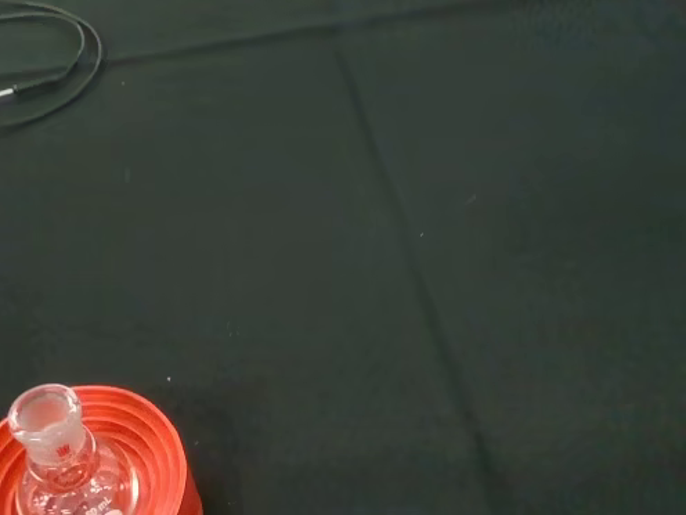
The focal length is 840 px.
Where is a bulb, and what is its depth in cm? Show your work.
Pixel: (79, 486)
Edges: (26, 472), (128, 462)
Size in the image = √((128 − 26)² + (472 − 462)²) = 102 px
Physical size ≈ 4.3 cm
Distance from the camera = focal length × physical size / size in the image = 840 × 4.3 / 102 = 35.4 cm
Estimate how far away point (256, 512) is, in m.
0.383
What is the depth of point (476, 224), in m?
0.484
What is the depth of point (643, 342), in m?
0.422
